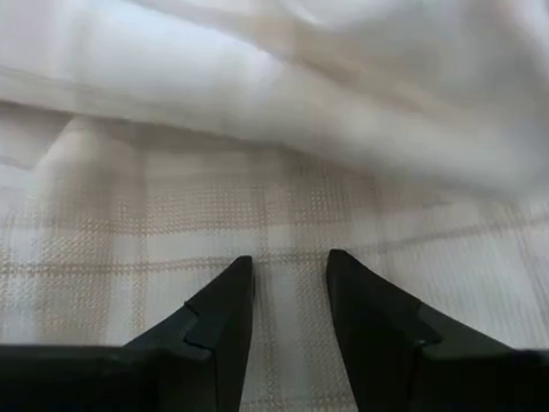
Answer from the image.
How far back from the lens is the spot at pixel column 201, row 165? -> The camera sees the spot at pixel column 201, row 165 at a depth of 5.0 inches.
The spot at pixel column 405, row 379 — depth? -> The z-distance from the camera to the spot at pixel column 405, row 379 is 2.5 inches.
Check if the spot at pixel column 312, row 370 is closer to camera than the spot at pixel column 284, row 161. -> yes
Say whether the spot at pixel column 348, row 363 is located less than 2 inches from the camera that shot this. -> no
